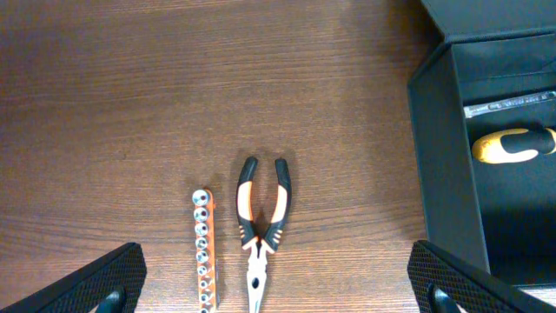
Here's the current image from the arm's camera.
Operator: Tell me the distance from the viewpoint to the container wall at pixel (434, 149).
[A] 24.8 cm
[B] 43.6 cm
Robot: A
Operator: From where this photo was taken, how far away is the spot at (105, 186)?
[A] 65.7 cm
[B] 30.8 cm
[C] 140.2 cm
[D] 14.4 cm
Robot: B
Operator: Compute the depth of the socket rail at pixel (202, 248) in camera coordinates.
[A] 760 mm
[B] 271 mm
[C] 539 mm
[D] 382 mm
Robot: B
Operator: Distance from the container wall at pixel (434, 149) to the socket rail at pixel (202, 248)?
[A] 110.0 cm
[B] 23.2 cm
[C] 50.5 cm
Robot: B
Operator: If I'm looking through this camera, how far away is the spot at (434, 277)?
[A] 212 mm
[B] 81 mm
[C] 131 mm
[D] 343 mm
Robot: B
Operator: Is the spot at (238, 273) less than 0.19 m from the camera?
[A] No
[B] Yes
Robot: A
